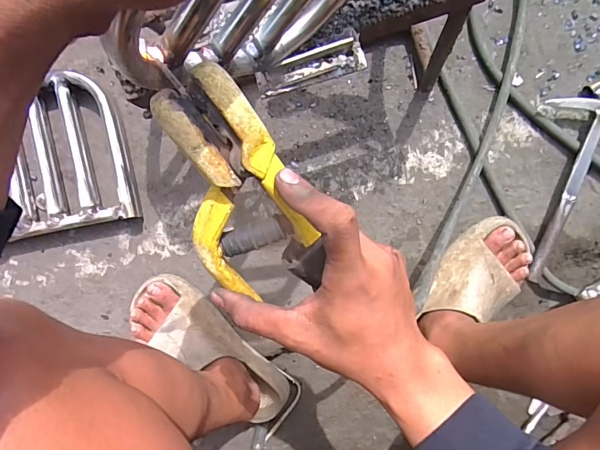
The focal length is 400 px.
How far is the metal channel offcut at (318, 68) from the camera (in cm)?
39.1
